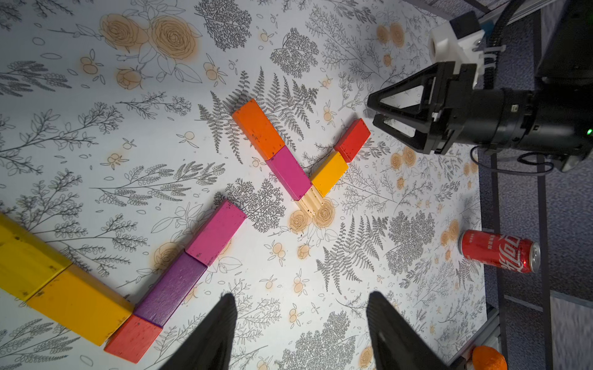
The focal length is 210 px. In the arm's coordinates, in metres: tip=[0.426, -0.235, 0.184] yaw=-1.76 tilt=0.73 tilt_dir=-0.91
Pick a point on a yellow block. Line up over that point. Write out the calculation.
Yellow block: at (77, 301)
Where the gripper would land: (229, 242)
Offset right in the picture ≈ -0.115 m
Offset up in the picture ≈ -0.031 m
Picture right, in the arm's axes = (cos(yaw), sin(yaw)) = (cos(-1.76), sin(-1.76)) = (-0.188, -0.982)
Picture up, in the arm's axes = (-sin(yaw), cos(yaw)) = (0.982, -0.188)
Move = offset right * picture right + offset up * picture up = -0.115 * (-0.188, -0.982) + (-0.031) * (0.982, -0.188) = (-0.009, 0.119) m
Goal = tip + move = (0.426, -0.235) + (-0.009, 0.119) = (0.417, -0.116) m
Length of the move = sqrt((-0.009)^2 + 0.119^2) = 0.119 m
Already lined up (within 0.02 m)? 0.119 >= 0.02, so no
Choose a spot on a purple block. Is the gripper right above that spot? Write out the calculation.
Purple block: at (163, 298)
Where the gripper would land: (229, 242)
Offset right in the picture ≈ -0.058 m
Offset up in the picture ≈ -0.043 m
Picture right, in the arm's axes = (cos(yaw), sin(yaw)) = (cos(-1.76), sin(-1.76)) = (-0.188, -0.982)
Picture up, in the arm's axes = (-sin(yaw), cos(yaw)) = (0.982, -0.188)
Move = offset right * picture right + offset up * picture up = -0.058 * (-0.188, -0.982) + (-0.043) * (0.982, -0.188) = (-0.031, 0.065) m
Goal = tip + move = (0.426, -0.235) + (-0.031, 0.065) = (0.395, -0.170) m
Length of the move = sqrt((-0.031)^2 + 0.065^2) = 0.072 m
Lined up (within 0.02 m)? 0.072 >= 0.02, so no
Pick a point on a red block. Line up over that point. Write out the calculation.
Red block: at (353, 139)
Where the gripper would land: (229, 242)
Offset right in the picture ≈ 0.172 m
Offset up in the picture ≈ 0.123 m
Picture right, in the arm's axes = (cos(yaw), sin(yaw)) = (cos(-1.76), sin(-1.76)) = (-0.188, -0.982)
Picture up, in the arm's axes = (-sin(yaw), cos(yaw)) = (0.982, -0.188)
Move = offset right * picture right + offset up * picture up = 0.172 * (-0.188, -0.982) + 0.123 * (0.982, -0.188) = (0.088, -0.192) m
Goal = tip + move = (0.426, -0.235) + (0.088, -0.192) = (0.514, -0.427) m
Length of the move = sqrt(0.088^2 + (-0.192)^2) = 0.211 m
Already lined up (within 0.02 m)? 0.211 >= 0.02, so no
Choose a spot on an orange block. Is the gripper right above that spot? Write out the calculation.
Orange block: at (250, 117)
Where the gripper would land: (229, 242)
Offset right in the picture ≈ 0.018 m
Offset up in the picture ≈ 0.127 m
Picture right, in the arm's axes = (cos(yaw), sin(yaw)) = (cos(-1.76), sin(-1.76)) = (-0.188, -0.982)
Picture up, in the arm's axes = (-sin(yaw), cos(yaw)) = (0.982, -0.188)
Move = offset right * picture right + offset up * picture up = 0.018 * (-0.188, -0.982) + 0.127 * (0.982, -0.188) = (0.121, -0.042) m
Goal = tip + move = (0.426, -0.235) + (0.121, -0.042) = (0.547, -0.277) m
Length of the move = sqrt(0.121^2 + (-0.042)^2) = 0.128 m
Lined up (within 0.02 m)? 0.128 >= 0.02, so no
